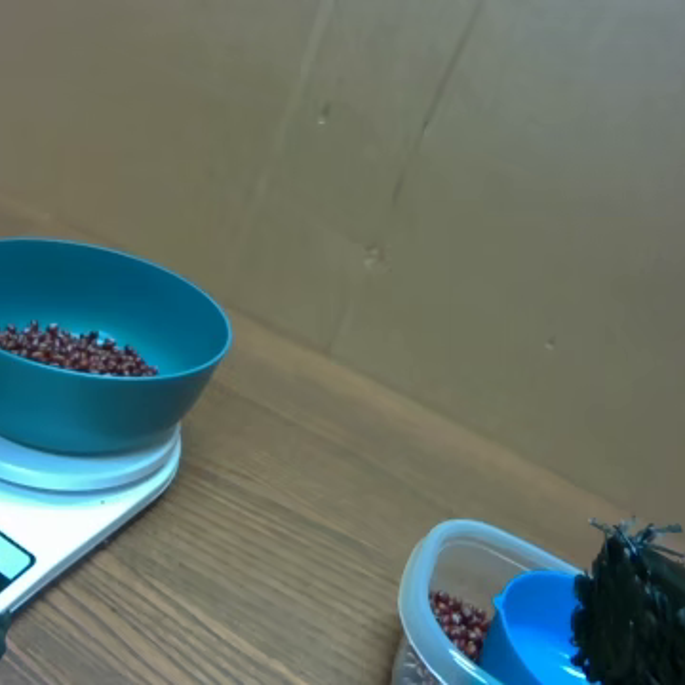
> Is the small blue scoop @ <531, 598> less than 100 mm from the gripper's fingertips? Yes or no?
no
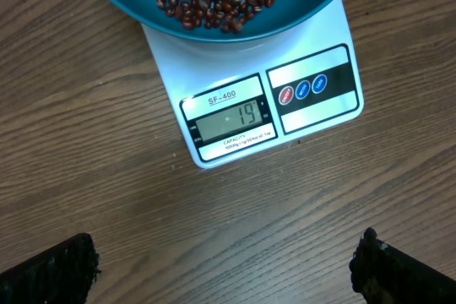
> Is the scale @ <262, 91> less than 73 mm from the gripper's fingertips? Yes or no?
no
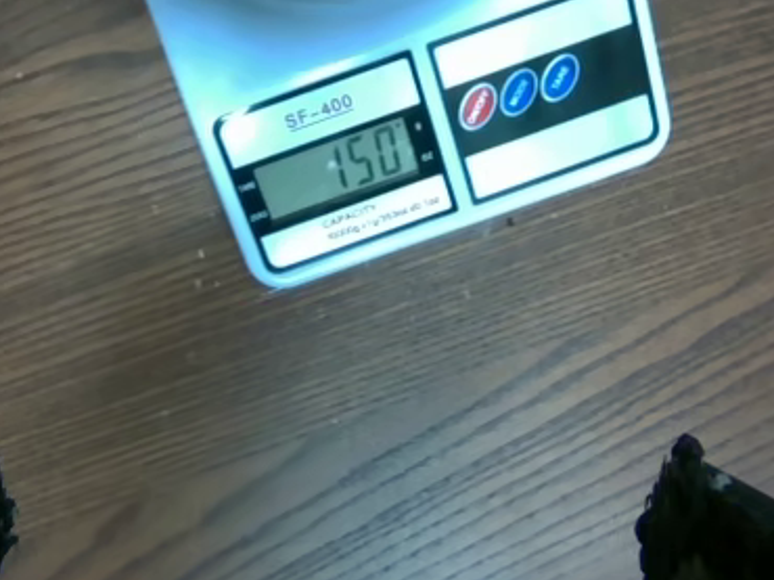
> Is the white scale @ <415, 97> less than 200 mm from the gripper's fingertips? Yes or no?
yes
